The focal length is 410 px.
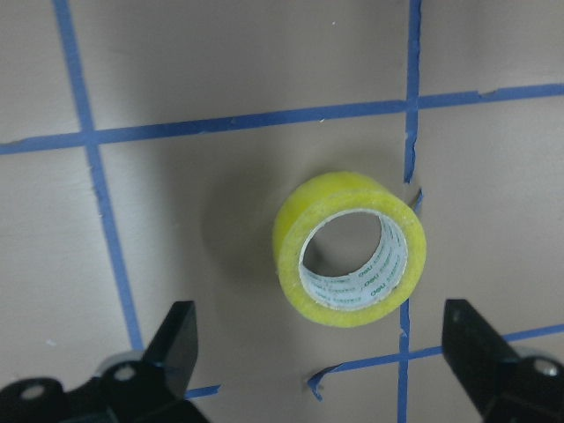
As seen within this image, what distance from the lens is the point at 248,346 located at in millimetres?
383

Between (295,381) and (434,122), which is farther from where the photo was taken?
(295,381)

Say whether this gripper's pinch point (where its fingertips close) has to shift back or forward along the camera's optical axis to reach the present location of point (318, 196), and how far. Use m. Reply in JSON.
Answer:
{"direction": "forward", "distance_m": 0.138}

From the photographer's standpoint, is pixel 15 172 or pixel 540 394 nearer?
pixel 540 394

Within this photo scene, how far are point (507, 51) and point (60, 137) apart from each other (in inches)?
13.58

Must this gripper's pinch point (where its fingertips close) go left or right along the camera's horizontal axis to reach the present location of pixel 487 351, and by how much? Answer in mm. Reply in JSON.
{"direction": "right", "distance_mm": 42}

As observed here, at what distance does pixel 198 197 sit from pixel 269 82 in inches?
4.13

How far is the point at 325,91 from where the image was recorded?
1.029ft

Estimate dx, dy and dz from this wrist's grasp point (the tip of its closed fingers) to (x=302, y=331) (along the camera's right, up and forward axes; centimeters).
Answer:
(0.1, -7.5, 22.5)

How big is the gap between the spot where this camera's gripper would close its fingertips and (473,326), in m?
0.057

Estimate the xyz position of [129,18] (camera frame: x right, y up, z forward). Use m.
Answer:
(-0.108, 0.130, 0.280)

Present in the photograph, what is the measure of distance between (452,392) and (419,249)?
21.7 cm

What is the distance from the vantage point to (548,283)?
40.4 centimetres

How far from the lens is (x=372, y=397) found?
0.423m

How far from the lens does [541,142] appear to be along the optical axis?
35.1 cm

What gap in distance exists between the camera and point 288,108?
1.032 feet

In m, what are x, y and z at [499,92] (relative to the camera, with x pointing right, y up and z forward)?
(0.169, 0.094, 0.331)

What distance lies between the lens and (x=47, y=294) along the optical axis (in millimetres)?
339

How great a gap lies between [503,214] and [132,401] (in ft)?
1.194

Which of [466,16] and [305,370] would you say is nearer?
[466,16]

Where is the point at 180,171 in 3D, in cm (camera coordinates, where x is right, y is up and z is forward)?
(-8.4, 3.0, 31.9)

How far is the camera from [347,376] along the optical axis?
16.08 inches

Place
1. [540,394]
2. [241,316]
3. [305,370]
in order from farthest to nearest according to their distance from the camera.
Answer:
[305,370] > [241,316] > [540,394]

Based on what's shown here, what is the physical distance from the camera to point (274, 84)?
1.007 ft

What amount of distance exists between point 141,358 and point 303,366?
314 millimetres

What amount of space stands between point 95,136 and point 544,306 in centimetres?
44.0

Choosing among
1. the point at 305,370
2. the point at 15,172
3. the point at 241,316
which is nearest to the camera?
the point at 15,172
